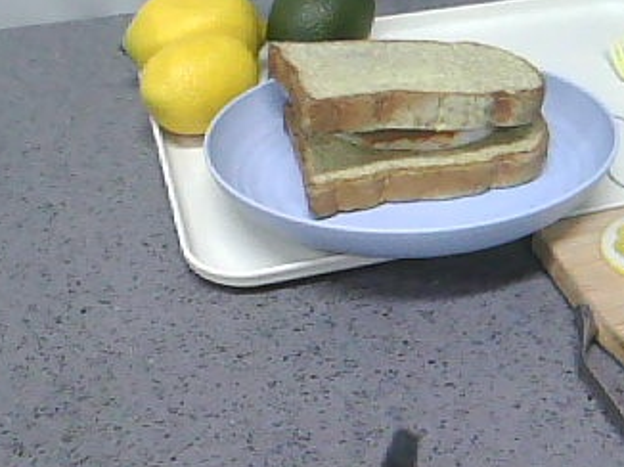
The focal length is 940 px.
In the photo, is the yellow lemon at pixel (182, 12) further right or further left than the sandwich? left
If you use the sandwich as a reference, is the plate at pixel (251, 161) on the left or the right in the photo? left
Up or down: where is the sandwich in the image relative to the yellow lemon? down
